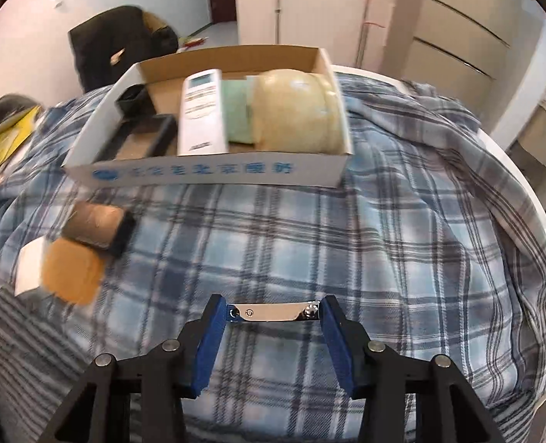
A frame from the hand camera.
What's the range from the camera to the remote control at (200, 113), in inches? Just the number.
7.4
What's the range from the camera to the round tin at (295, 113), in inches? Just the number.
5.1
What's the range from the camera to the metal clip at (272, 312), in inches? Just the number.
4.6
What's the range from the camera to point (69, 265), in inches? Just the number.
4.8
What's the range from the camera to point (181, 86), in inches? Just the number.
9.5
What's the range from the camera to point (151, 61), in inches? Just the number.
8.8
